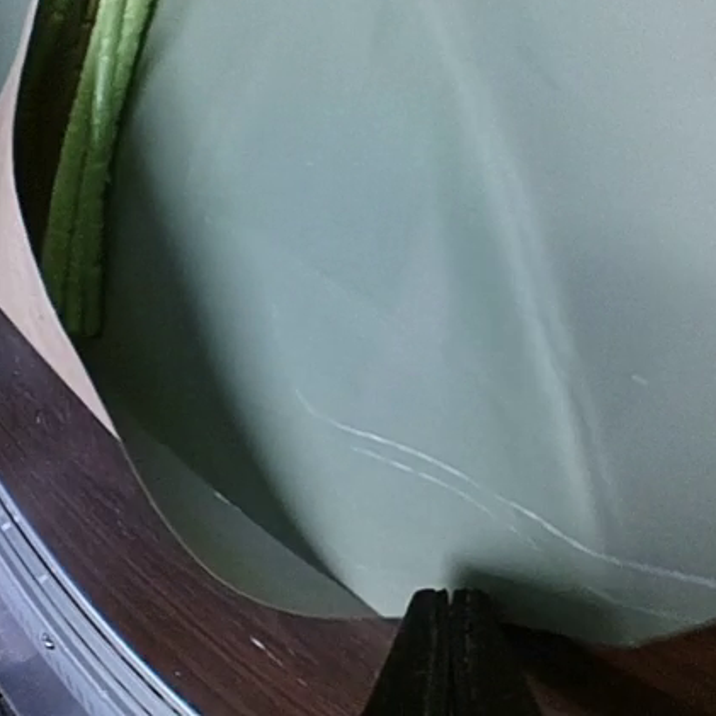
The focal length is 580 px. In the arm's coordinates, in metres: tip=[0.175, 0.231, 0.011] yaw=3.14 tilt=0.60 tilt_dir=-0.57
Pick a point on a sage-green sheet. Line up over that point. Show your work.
Sage-green sheet: at (543, 223)
Where the gripper would land: (454, 608)
Offset right in the picture ~ 0.017 m
Offset up in the picture ~ 0.066 m
Picture right, in the arm's axes = (cos(yaw), sin(yaw)) = (cos(3.14), sin(3.14)) = (-1.000, 0.002)
Picture up, in the arm's axes = (-sin(yaw), cos(yaw)) = (-0.002, -1.000)
Move = offset right * picture right + offset up * picture up = 0.017 * (-1.000, 0.002) + 0.066 * (-0.002, -1.000) = (-0.017, -0.066) m
Target = tip + move = (0.175, 0.231) + (-0.017, -0.066) = (0.158, 0.165) m
Distance to move = sqrt((-0.017)**2 + (-0.066)**2) = 0.068 m
Lined up before moving (within 0.02 m)? 0.068 >= 0.02, so no
